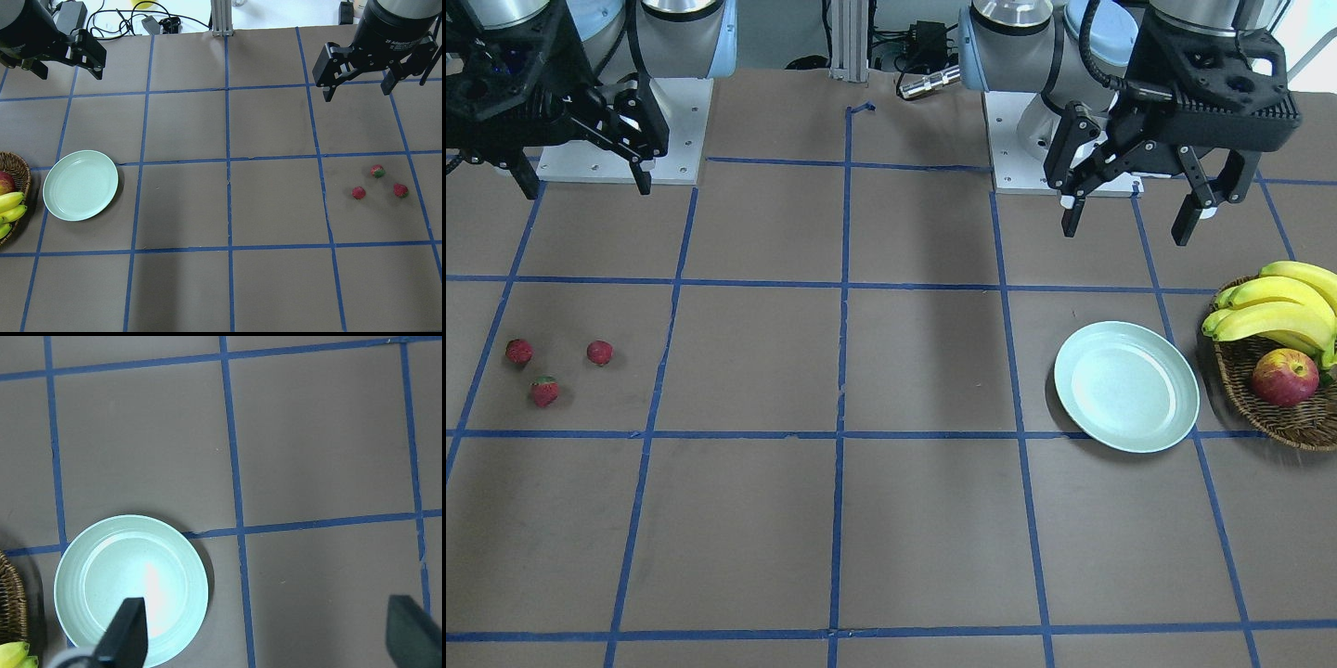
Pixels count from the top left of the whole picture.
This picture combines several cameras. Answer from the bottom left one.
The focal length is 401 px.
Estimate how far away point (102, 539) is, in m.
0.53
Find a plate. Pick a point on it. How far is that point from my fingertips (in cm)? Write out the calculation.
Where the fingertips would meet: at (266, 605), depth ≈ 15.9 cm
Plate: at (133, 591), depth ≈ 52.9 cm
Forward = object depth - fingertip depth = 52.9 - 15.9 = 37.0 cm
Right of the fingertips ≈ -14.9 cm
Down from the fingertips ≈ 7.1 cm
Distance = √(forward² + right² + down²) = √(37.0² + (-14.9)² + 7.1²) = 40.5 cm
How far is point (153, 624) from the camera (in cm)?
52.7
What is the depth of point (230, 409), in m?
0.54
